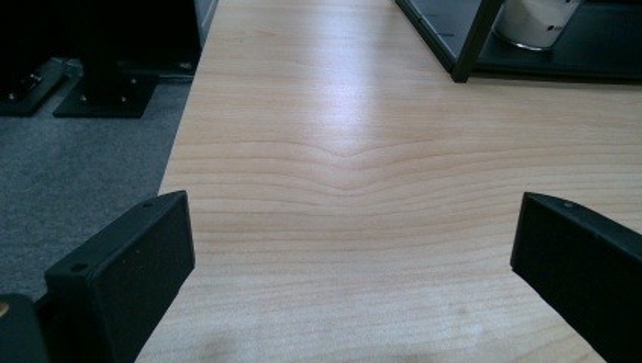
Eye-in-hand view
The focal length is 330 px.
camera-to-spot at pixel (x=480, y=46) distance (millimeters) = 234
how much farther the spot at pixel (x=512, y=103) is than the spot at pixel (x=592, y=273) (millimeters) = 171
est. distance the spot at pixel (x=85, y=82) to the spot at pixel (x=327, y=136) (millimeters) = 1355
